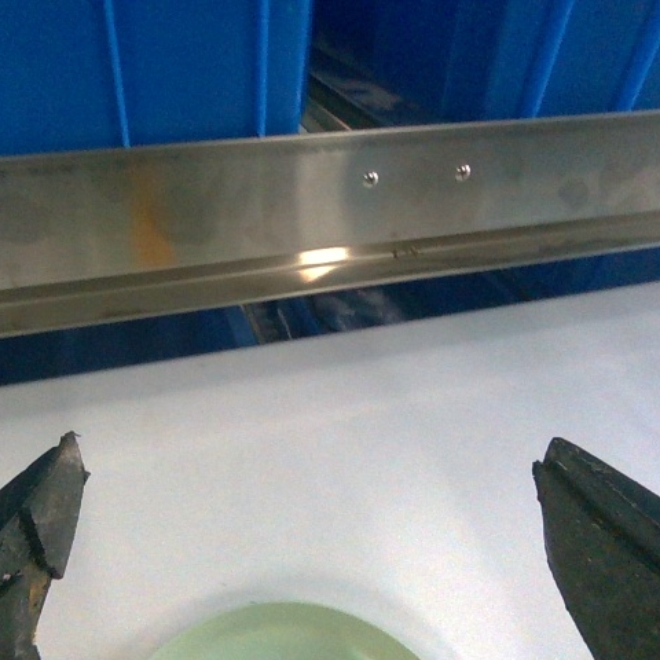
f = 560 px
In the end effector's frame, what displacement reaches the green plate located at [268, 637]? 0.3 cm to the left, 19.7 cm down and 8.6 cm forward to get there.
